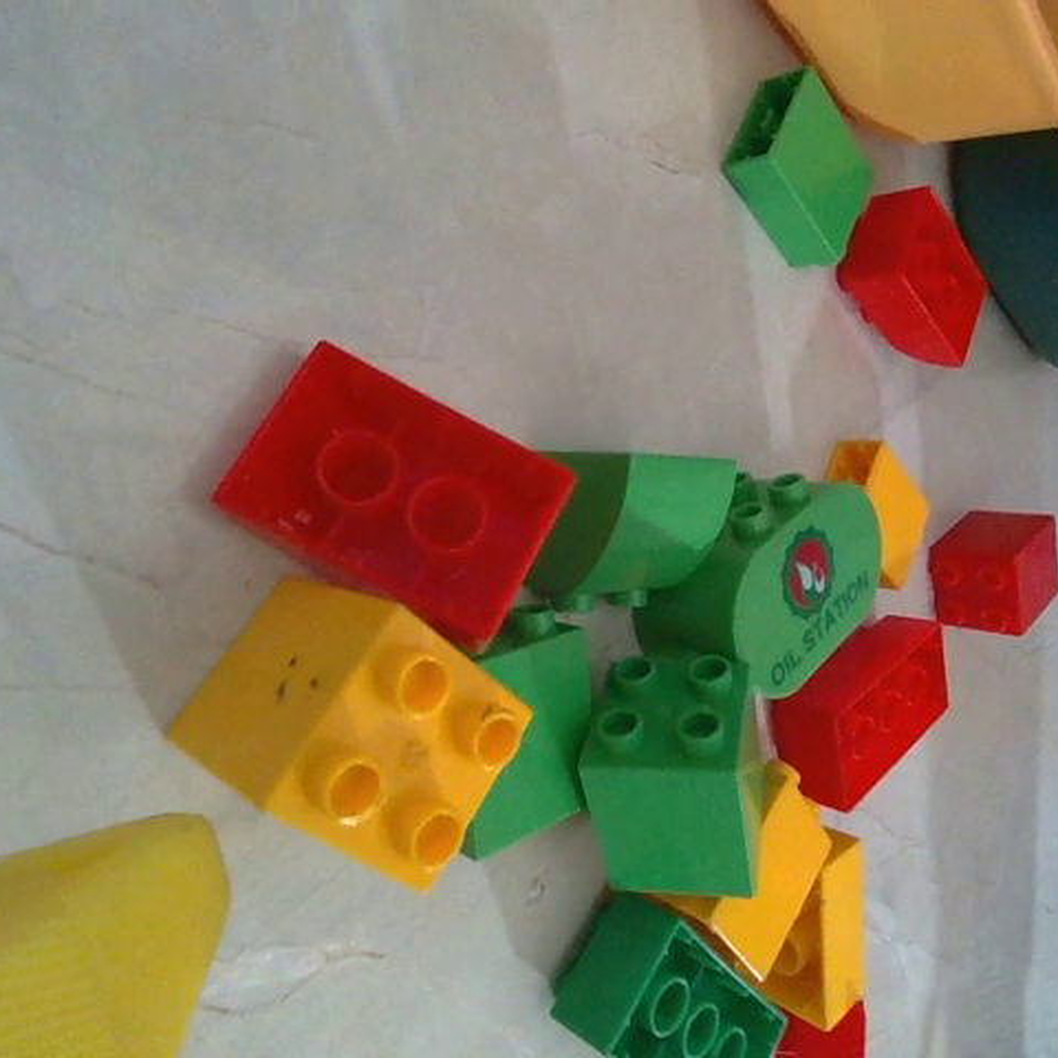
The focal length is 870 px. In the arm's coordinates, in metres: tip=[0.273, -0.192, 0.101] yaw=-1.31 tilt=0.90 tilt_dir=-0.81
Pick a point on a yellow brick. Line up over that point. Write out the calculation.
Yellow brick: pixel (353, 726)
Spot straight below the gripper: (418, 767)
Offset right in the picture ~ -0.010 m
Offset up in the picture ~ 0.008 m
Picture right, in the arm's axes = (cos(yaw), sin(yaw)) = (cos(-1.31), sin(-1.31)) = (0.258, -0.966)
Picture up, in the arm's axes = (-sin(yaw), cos(yaw)) = (0.966, 0.258)
Move = offset right * picture right + offset up * picture up = -0.010 * (0.258, -0.966) + 0.008 * (0.966, 0.258) = (0.005, 0.012) m
Target = tip + move = (0.273, -0.192) + (0.005, 0.012) = (0.278, -0.180) m
Distance to move = sqrt(0.005**2 + 0.012**2) = 0.013 m
Lined up already (within 0.02 m)? 0.013 < 0.02, so yes
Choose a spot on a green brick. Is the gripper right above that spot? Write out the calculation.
Green brick: pixel (671, 772)
Spot straight below the gripper: (418, 767)
Offset right in the picture ~ 0.054 m
Offset up in the picture ~ -0.015 m
Picture right, in the arm's axes = (cos(yaw), sin(yaw)) = (cos(-1.31), sin(-1.31)) = (0.258, -0.966)
Picture up, in the arm's axes = (-sin(yaw), cos(yaw)) = (0.966, 0.258)
Move = offset right * picture right + offset up * picture up = 0.054 * (0.258, -0.966) + (-0.015) * (0.966, 0.258) = (-0.001, -0.056) m
Target = tip + move = (0.273, -0.192) + (-0.001, -0.056) = (0.272, -0.248) m
Distance to move = sqrt((-0.001)**2 + (-0.056)**2) = 0.056 m
Lined up (within 0.02 m)? 0.056 >= 0.02, so no
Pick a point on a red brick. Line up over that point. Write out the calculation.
Red brick: pixel (391, 488)
Spot straight below the gripper: (418, 767)
Offset right in the picture ~ 0.007 m (measured parallel to the ground, though from here the point appears left of the landing spot)
Offset up in the picture ~ 0.039 m
Picture right, in the arm's axes = (cos(yaw), sin(yaw)) = (cos(-1.31), sin(-1.31)) = (0.258, -0.966)
Picture up, in the arm's axes = (-sin(yaw), cos(yaw)) = (0.966, 0.258)
Move = offset right * picture right + offset up * picture up = 0.007 * (0.258, -0.966) + 0.039 * (0.966, 0.258) = (0.039, 0.003) m
Target = tip + move = (0.273, -0.192) + (0.039, 0.003) = (0.312, -0.189) m
Distance to move = sqrt(0.039**2 + 0.003**2) = 0.039 m
Lined up already (within 0.02 m)? 0.039 >= 0.02, so no
